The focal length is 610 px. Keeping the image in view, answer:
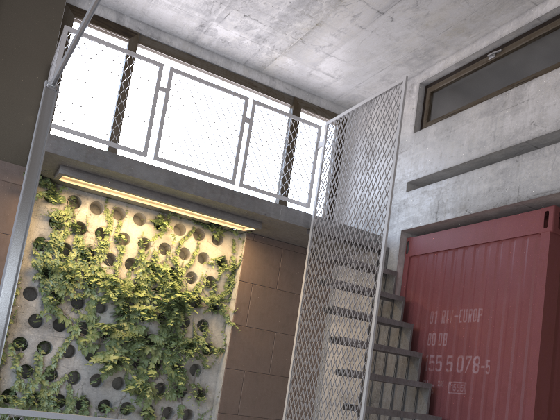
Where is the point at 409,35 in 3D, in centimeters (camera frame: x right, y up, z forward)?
(134, 178, 658)

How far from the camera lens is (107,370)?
6.17 metres

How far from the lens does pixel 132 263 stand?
21.8 feet

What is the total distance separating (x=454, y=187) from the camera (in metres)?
6.10

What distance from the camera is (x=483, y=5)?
234 inches

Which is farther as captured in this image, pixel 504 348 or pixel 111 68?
pixel 111 68

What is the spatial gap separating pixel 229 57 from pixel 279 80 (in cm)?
70

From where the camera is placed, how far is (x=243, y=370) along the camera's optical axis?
22.2ft

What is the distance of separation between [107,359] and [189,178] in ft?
6.62

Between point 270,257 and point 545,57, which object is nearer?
point 545,57

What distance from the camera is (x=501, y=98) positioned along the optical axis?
5.87 m

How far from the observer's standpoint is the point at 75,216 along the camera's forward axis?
6.42m

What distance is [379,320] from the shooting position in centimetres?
588

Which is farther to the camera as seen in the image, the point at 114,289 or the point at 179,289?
the point at 179,289

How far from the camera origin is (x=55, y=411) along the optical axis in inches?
234

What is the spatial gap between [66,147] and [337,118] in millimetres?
2684

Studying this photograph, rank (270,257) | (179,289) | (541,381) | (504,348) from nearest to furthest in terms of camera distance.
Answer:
(541,381), (504,348), (179,289), (270,257)

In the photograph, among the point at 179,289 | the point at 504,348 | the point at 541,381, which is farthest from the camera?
the point at 179,289

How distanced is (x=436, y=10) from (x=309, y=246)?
101 inches

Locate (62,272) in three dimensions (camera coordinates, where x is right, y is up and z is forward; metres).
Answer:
(-2.20, -0.64, 6.23)

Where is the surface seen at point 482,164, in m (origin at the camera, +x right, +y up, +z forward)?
(1.99, 0.44, 6.05)

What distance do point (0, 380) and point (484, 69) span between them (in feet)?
18.7

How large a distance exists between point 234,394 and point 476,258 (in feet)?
9.93
